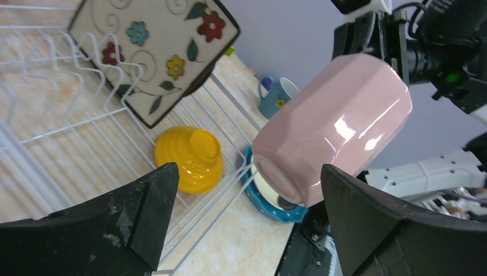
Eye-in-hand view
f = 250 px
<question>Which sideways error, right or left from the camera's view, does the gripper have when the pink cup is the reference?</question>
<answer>left</answer>
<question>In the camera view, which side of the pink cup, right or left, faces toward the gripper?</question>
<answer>left</answer>
